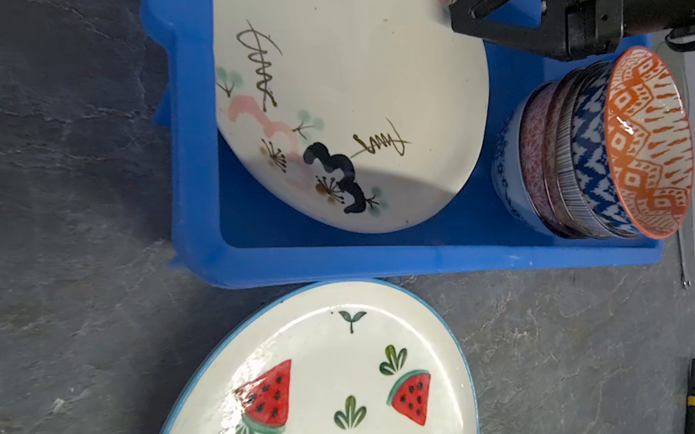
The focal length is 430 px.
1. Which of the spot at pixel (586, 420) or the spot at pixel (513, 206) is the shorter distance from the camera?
spot at pixel (513, 206)
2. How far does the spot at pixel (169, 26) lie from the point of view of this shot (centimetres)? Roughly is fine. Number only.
15
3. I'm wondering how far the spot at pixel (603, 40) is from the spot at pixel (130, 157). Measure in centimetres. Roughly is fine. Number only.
25
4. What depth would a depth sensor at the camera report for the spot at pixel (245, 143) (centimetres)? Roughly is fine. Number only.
23
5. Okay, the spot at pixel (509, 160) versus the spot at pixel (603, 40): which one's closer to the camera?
spot at pixel (603, 40)
